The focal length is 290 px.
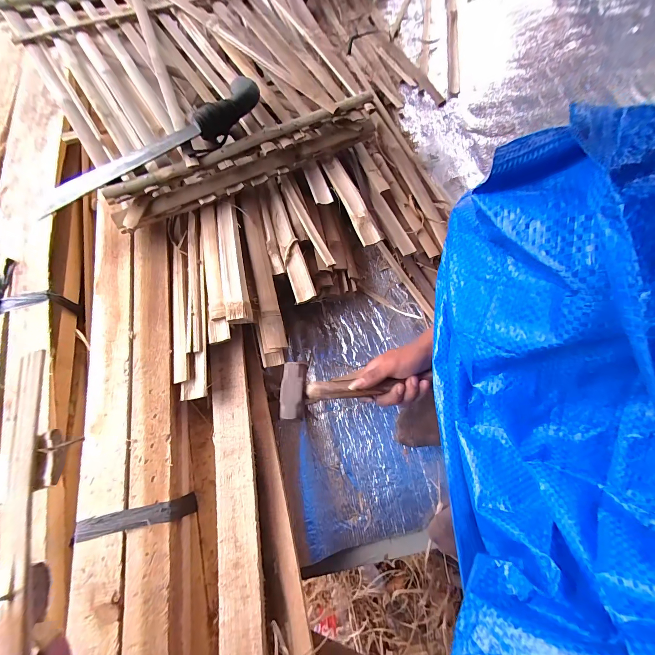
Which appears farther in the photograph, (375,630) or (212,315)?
(375,630)

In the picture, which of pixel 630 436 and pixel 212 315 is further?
pixel 212 315

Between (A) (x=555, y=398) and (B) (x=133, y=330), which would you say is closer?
(A) (x=555, y=398)

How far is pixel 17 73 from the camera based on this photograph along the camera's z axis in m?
0.584

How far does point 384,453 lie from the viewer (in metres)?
0.508

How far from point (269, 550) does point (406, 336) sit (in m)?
0.401

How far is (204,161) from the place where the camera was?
45.9 cm

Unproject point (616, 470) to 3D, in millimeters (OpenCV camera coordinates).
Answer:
(188, 93, 191)

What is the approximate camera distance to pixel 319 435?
20.47 inches

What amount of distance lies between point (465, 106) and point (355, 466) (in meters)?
0.826

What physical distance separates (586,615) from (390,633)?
83.7cm

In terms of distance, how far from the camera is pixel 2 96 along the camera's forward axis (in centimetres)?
55.8

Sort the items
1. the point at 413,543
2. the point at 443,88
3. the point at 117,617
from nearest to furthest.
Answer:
the point at 117,617, the point at 413,543, the point at 443,88

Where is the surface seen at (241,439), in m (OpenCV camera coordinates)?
(-0.123, 0.160, 0.417)

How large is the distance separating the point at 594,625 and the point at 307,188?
0.608m

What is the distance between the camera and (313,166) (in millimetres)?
547

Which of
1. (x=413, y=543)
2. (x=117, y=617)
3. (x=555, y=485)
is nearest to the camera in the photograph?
(x=555, y=485)

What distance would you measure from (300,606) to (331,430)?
0.756 ft

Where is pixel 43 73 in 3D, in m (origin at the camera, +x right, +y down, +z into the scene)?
(-0.460, -0.412, 0.476)

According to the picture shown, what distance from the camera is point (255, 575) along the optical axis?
1.180 ft

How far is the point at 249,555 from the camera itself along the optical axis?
366mm

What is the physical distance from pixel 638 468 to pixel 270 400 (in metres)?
0.463

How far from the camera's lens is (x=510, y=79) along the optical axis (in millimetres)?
716
